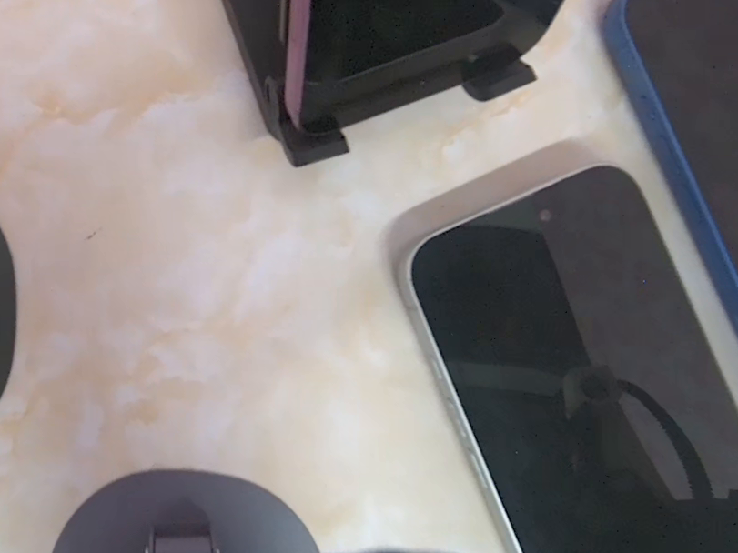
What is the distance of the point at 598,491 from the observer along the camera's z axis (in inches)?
7.81

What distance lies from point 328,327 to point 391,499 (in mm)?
49

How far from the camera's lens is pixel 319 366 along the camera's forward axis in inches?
7.33

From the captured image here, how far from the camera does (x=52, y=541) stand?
0.525ft

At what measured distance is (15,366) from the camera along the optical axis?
0.521 ft

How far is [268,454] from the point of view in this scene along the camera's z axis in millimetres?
180

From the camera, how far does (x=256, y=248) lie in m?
0.18

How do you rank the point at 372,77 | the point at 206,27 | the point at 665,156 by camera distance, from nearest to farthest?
the point at 372,77 < the point at 206,27 < the point at 665,156

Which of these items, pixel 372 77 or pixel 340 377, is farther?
pixel 340 377

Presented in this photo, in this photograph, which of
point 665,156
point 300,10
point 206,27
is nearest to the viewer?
point 300,10

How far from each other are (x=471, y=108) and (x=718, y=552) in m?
0.13

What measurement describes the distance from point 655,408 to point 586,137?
7.5 centimetres

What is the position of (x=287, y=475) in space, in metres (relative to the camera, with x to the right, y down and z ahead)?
(-0.025, 0.054, 0.181)

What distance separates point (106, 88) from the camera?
0.561 ft

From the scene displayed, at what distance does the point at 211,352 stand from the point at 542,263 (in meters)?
0.10

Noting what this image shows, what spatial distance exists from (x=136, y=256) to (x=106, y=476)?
0.06 meters

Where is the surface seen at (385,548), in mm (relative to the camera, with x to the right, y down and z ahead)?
(2, 73, 189)

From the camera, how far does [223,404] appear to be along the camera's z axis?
0.18 meters

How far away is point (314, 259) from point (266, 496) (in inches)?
2.60

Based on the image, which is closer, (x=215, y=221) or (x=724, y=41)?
(x=215, y=221)

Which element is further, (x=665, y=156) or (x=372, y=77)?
(x=665, y=156)

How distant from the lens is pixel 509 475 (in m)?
0.19

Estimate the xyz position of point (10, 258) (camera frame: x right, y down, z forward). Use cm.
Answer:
(-10.4, -0.5, 15.9)
